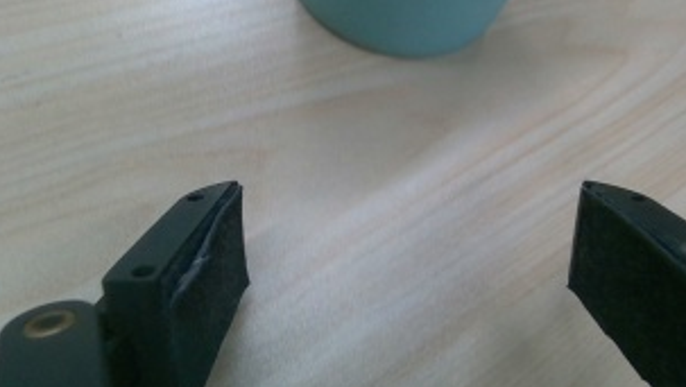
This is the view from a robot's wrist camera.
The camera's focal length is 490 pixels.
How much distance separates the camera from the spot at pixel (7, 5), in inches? approximately 5.4 inches
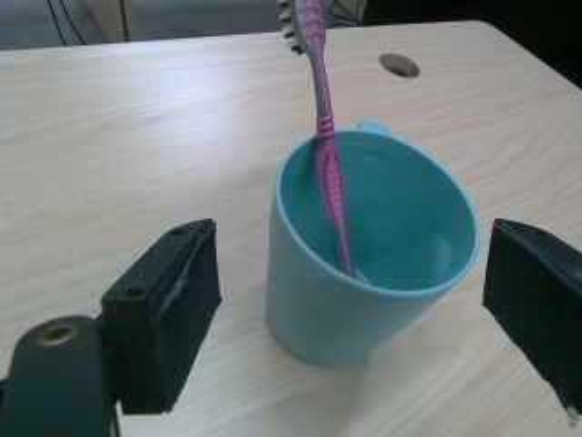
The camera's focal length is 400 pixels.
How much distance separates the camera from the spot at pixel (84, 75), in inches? approximately 13.0 inches
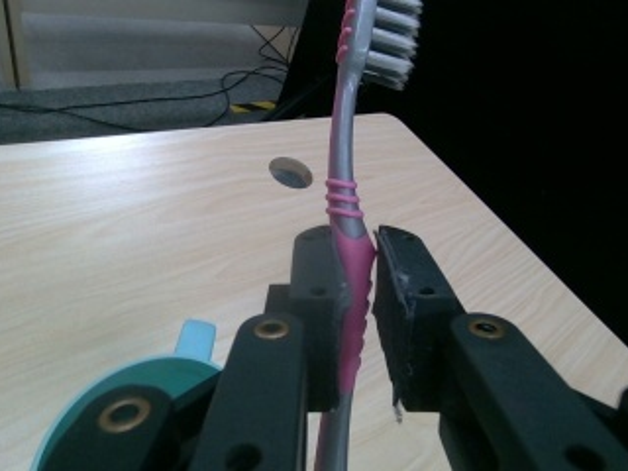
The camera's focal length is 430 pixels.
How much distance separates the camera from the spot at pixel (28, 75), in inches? approximately 50.5 inches
